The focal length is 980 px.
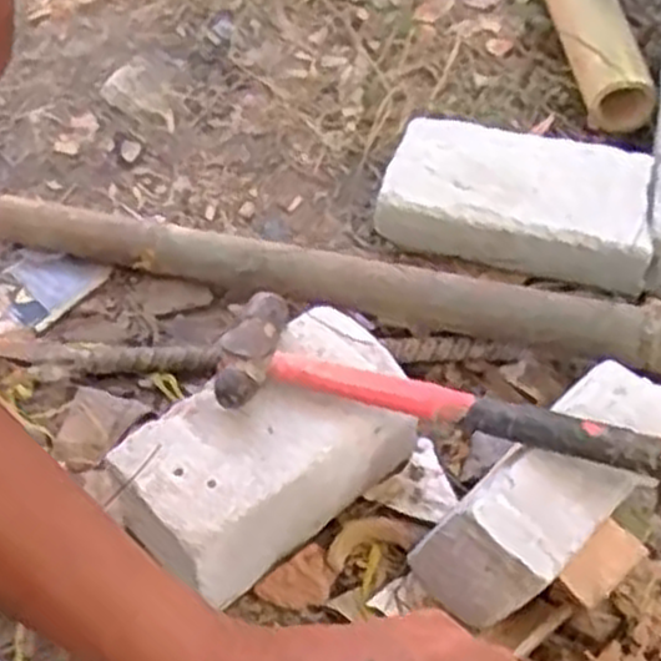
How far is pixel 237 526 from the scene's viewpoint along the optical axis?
0.60 meters

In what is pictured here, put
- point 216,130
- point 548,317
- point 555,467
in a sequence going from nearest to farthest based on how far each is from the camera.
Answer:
point 555,467, point 548,317, point 216,130

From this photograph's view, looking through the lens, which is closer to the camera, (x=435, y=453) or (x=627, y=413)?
(x=627, y=413)

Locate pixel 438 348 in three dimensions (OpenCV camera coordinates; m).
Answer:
(0.085, 0.014, 0.778)

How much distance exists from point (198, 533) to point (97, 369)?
22.4cm

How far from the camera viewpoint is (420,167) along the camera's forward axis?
2.711 feet

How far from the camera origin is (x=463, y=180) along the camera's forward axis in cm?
80.8

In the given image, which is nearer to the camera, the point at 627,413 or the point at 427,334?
the point at 627,413

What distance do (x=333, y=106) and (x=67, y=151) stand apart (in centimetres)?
25.5

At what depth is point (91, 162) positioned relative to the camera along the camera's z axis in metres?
0.90

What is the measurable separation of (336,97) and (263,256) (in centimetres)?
24.2

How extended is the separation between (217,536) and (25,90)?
22.79 inches

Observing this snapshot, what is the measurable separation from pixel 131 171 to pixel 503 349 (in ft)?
1.24

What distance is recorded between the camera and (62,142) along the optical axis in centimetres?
90.8

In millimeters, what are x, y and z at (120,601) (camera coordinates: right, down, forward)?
(-83, 108, 380)

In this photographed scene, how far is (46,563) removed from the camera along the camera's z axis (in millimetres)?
376

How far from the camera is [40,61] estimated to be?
98.6 centimetres

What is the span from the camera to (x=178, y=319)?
31.30 inches

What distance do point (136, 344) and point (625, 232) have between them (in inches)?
15.54

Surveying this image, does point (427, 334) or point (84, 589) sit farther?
point (427, 334)

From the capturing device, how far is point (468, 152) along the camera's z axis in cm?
81.9

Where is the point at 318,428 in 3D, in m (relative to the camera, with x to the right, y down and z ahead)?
(-0.008, 0.064, 0.634)

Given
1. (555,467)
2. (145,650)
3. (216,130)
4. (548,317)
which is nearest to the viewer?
(145,650)
